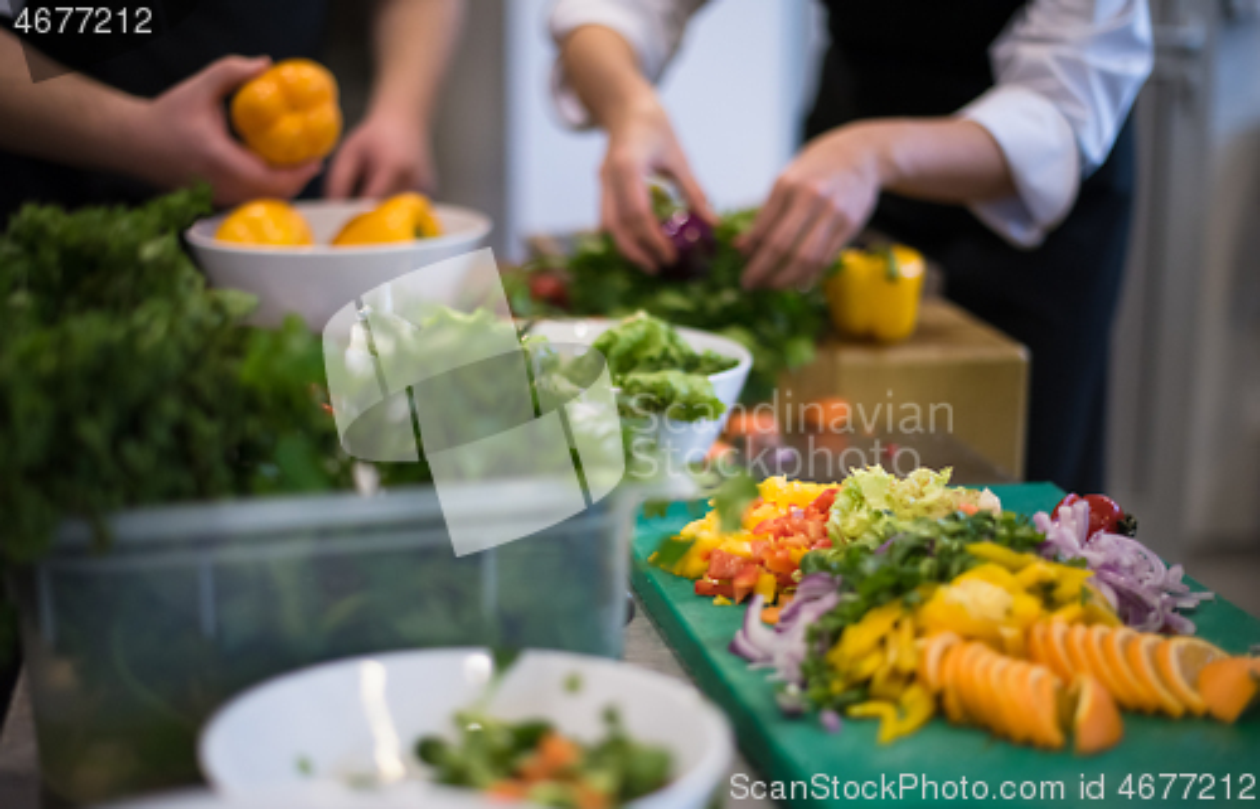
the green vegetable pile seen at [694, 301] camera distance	174 cm.
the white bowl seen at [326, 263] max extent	23 cm.
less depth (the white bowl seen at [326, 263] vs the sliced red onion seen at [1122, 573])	The sliced red onion.
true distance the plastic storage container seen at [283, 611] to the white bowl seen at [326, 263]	54 cm.
